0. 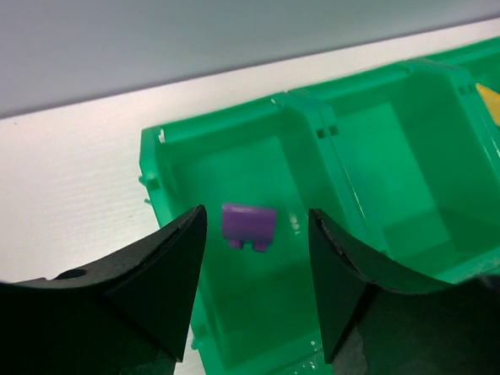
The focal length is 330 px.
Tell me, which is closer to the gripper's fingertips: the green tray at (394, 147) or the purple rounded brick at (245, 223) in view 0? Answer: The purple rounded brick
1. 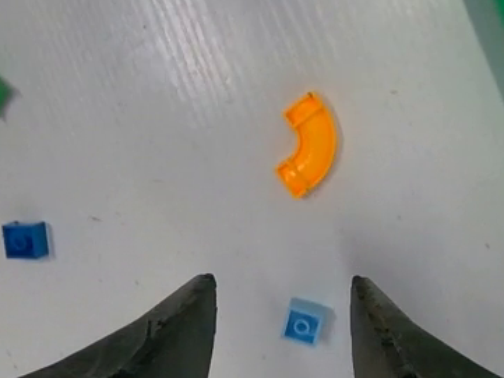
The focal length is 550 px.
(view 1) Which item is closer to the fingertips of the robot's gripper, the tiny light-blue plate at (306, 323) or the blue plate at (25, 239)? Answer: The tiny light-blue plate
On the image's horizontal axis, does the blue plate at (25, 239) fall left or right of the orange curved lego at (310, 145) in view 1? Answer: Left
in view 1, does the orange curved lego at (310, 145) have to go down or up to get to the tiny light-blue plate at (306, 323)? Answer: Down
